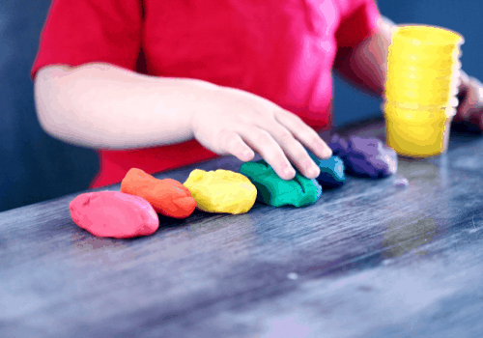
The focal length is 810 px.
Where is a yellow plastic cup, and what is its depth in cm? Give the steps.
Position in the image: (421, 56)
Edge pixels: (388, 52), (460, 57)
Size in pixels = sqrt((460 - 388)^2 + (57 - 52)^2) = 72 px
Real size: about 6.1 cm
Distance from the camera = focal length * real size / size in pixels = 810 * 6.1 / 72 = 68.6 cm
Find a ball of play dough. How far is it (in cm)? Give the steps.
Position in the image: (114, 214)
Edge pixels: (69, 208), (158, 221)
Size in pixels = sqrt((158 - 69)^2 + (221 - 208)^2) = 90 px
Real size: about 6.4 cm
Distance from the camera = focal length * real size / size in pixels = 810 * 6.4 / 90 = 57.6 cm
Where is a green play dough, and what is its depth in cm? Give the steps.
Position in the image: (280, 186)
Edge pixels: (240, 172), (317, 199)
Size in pixels = sqrt((317 - 240)^2 + (199 - 172)^2) = 82 px
Real size: about 6.2 cm
Distance from the camera = focal length * real size / size in pixels = 810 * 6.2 / 82 = 61.2 cm
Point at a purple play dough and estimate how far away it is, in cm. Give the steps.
Position in the image: (365, 156)
Edge pixels: (328, 144), (396, 167)
Size in pixels = sqrt((396 - 328)^2 + (167 - 144)^2) = 72 px
Real size: about 6.0 cm
Distance from the camera = focal length * real size / size in pixels = 810 * 6.0 / 72 = 67.5 cm
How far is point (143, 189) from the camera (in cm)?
60.1
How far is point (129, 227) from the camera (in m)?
0.557
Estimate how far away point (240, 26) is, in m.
0.770
